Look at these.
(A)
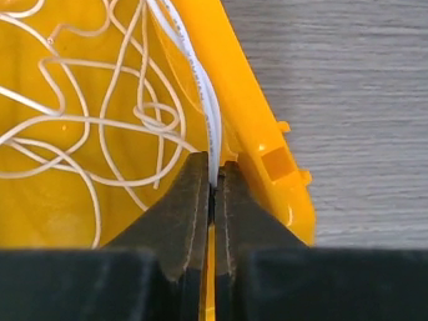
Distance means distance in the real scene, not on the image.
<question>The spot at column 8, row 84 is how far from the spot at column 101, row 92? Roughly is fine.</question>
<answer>~36 millimetres.</answer>
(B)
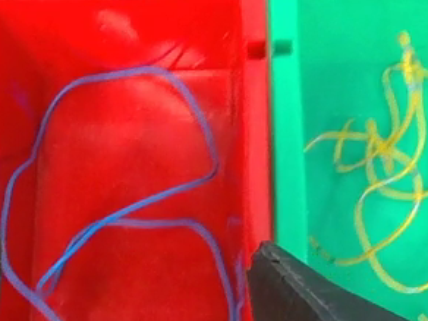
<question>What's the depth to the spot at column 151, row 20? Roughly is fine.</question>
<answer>~238 millimetres.</answer>
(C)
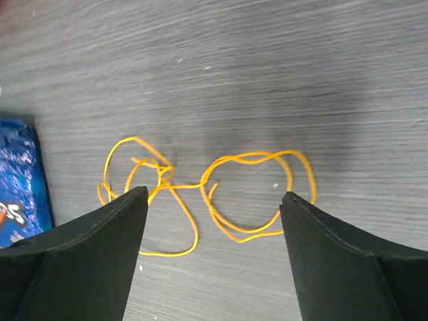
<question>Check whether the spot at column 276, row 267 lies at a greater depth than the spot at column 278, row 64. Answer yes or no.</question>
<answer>Yes.</answer>
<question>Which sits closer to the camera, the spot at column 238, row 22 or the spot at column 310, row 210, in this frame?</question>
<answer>The spot at column 310, row 210.</answer>
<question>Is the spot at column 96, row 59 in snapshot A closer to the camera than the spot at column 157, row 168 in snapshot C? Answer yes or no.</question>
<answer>Yes.</answer>
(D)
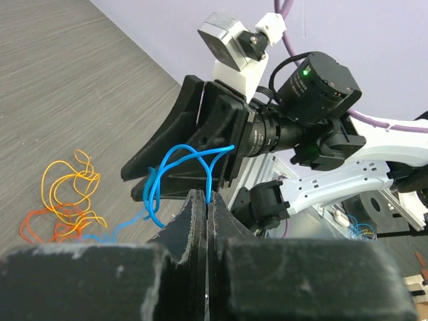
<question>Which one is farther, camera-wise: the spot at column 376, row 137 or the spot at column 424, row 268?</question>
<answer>The spot at column 424, row 268.</answer>
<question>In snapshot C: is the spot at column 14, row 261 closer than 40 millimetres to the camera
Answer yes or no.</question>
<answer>No.</answer>
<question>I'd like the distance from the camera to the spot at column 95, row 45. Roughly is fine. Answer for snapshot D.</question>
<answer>~670 millimetres.</answer>
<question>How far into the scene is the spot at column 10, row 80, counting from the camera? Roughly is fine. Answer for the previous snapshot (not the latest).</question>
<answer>~282 millimetres.</answer>
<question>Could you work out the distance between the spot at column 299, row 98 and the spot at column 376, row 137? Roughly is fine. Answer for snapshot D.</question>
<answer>~170 millimetres.</answer>
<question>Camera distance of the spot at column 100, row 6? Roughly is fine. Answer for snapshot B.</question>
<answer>~226 millimetres.</answer>
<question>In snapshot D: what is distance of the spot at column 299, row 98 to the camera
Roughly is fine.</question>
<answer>~269 millimetres.</answer>
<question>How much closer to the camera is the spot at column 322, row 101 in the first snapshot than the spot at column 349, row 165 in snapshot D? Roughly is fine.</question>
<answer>315 millimetres.</answer>
